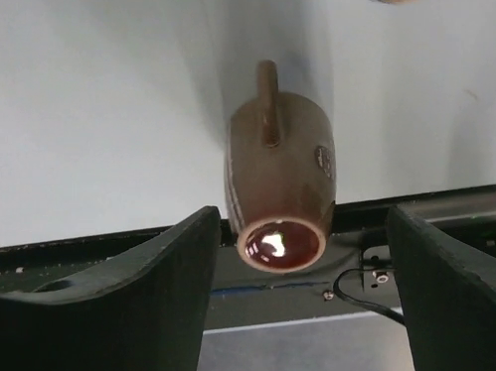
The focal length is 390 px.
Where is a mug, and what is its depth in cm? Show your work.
Position in the image: (280, 153)
Edge pixels: (280, 92), (280, 272)
Size in pixels = 272 - 92 = 180 px
Real size ≈ 9.6 cm
Distance from the camera = focal length * real size / size in pixels = 390 * 9.6 / 180 = 20.8 cm
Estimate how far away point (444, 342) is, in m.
0.089
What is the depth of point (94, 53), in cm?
20.2
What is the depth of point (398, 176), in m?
0.271
